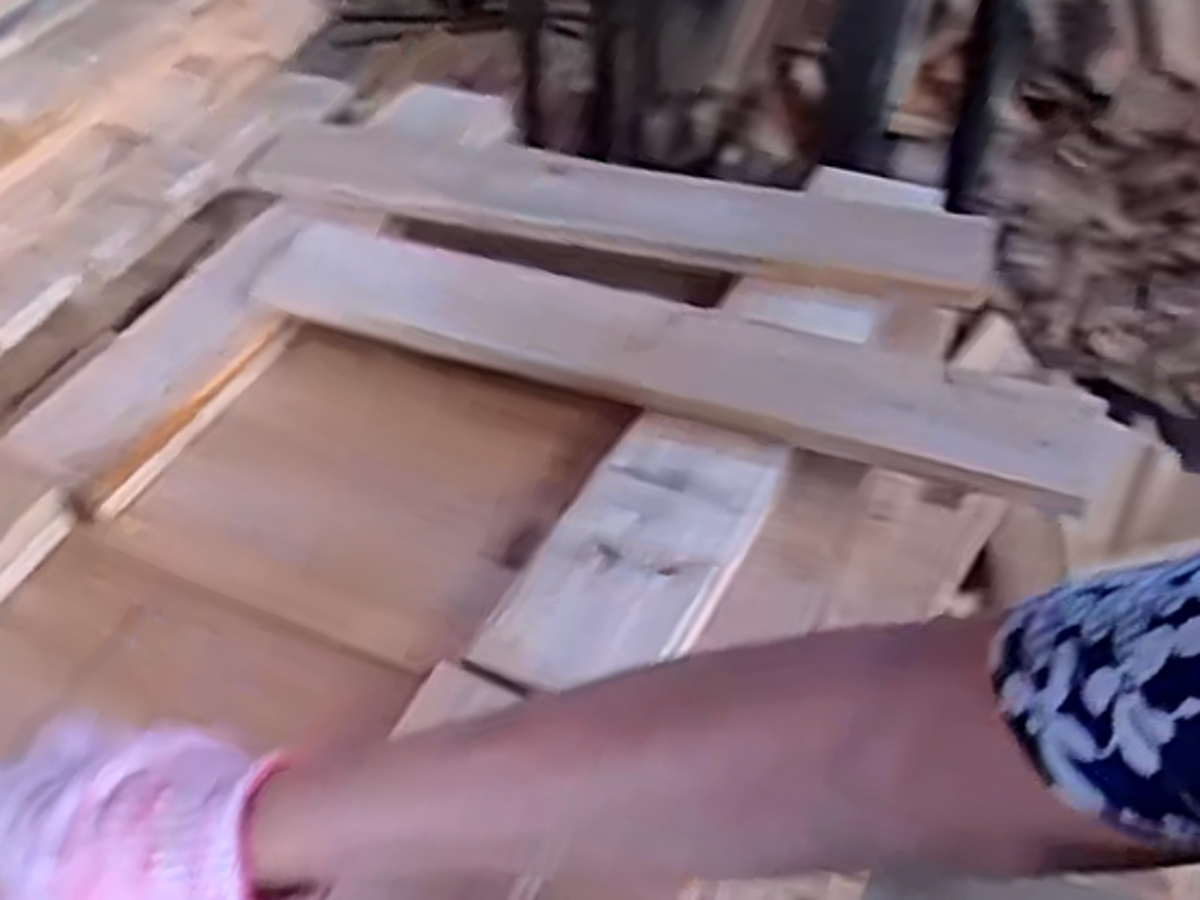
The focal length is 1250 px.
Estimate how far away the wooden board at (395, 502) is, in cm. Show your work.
Edge pixels: (100, 526), (629, 417)
True span ≈ 31.8 cm
Span in the image = √((629 − 100)² + (526 − 417)²) = 540 px
Distance from the camera = focal length × true span / span in the image = 1250 × 31.8 / 540 = 73.6 cm
